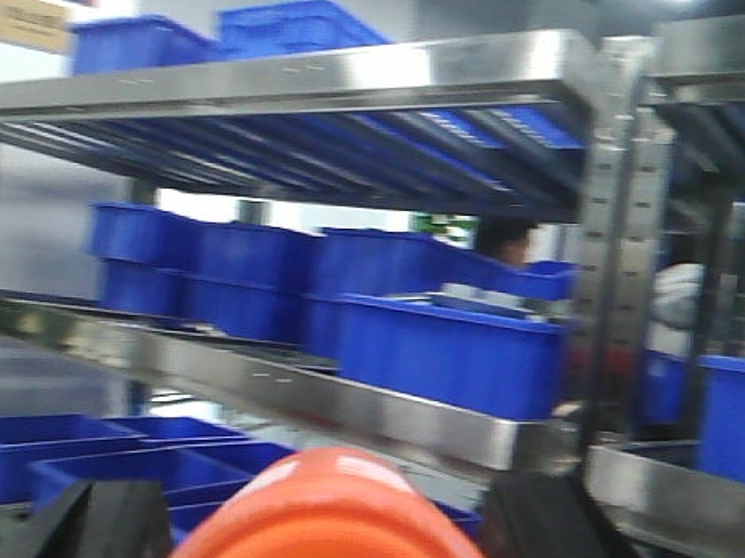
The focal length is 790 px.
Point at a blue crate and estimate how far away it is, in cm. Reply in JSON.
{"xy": [488, 363], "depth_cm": 124.7}
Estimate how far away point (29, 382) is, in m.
2.683
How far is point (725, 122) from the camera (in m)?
1.206
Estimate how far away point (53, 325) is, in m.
1.889
